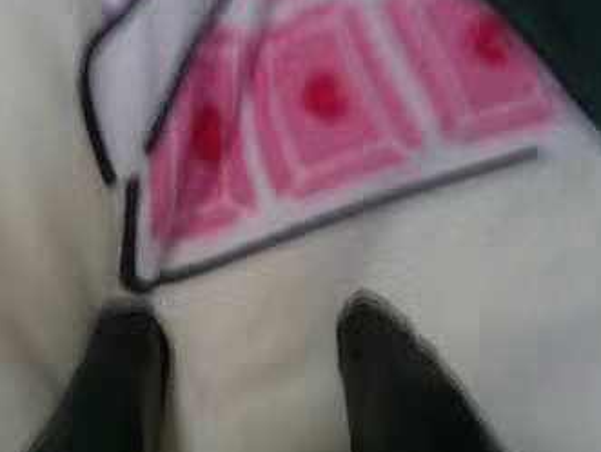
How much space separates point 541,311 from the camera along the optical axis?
110mm

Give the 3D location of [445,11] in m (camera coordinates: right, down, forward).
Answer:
(0.023, -0.034, 0.121)

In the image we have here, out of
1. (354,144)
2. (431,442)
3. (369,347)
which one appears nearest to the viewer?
(431,442)

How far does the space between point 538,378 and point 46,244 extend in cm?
7.3

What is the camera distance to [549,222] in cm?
11.8

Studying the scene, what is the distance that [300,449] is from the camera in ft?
0.339

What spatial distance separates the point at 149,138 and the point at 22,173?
20 mm

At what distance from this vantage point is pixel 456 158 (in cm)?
11.7

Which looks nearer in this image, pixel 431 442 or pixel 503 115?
pixel 431 442

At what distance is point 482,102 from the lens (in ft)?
0.394

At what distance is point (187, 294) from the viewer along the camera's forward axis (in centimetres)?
11.0

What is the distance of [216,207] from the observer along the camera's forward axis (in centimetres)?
11.5

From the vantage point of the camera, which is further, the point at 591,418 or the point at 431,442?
the point at 591,418

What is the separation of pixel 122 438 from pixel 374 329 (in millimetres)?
40

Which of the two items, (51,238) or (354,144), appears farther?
(354,144)

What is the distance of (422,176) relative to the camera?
117 millimetres

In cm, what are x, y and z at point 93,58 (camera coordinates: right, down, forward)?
(-3.1, -2.5, 10.9)

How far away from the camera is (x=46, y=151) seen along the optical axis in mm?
104

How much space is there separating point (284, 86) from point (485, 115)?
0.032 meters

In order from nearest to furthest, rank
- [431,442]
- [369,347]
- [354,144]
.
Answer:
[431,442] < [369,347] < [354,144]

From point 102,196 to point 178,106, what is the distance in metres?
0.018

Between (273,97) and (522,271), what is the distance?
1.84 inches

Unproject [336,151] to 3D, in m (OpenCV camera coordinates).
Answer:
(0.006, -0.012, 0.123)
